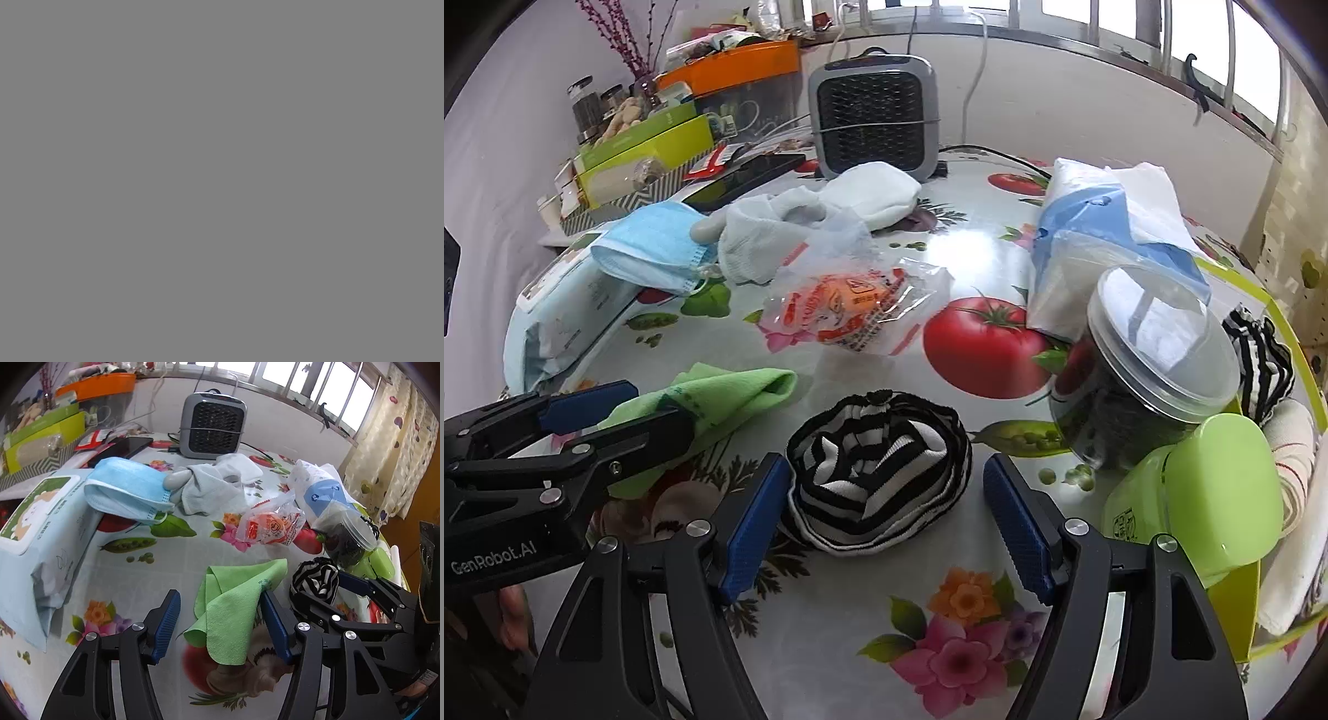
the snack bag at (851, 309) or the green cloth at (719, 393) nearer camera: The green cloth
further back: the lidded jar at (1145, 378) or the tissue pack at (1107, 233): The tissue pack
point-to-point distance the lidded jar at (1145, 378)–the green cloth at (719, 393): 14.3 cm
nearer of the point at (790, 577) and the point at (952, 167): The point at (790, 577)
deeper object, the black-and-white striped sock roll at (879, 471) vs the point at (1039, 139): The point at (1039, 139)
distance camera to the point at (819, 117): 24.1 cm
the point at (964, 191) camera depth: 28.2 cm
